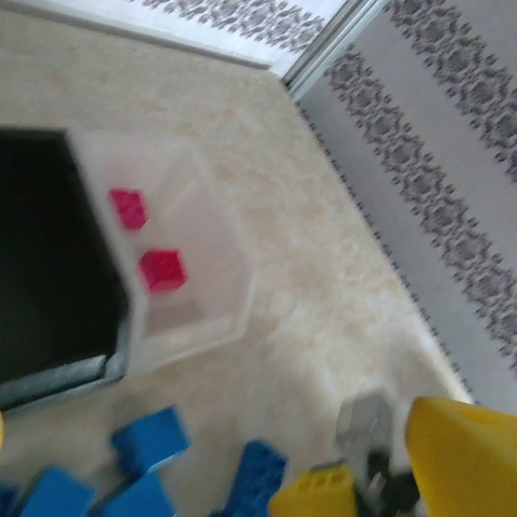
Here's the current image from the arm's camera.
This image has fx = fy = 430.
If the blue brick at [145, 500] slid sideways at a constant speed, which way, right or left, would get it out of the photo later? right
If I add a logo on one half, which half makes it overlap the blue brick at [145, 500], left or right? left
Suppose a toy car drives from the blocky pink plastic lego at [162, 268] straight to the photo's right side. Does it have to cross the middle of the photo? yes
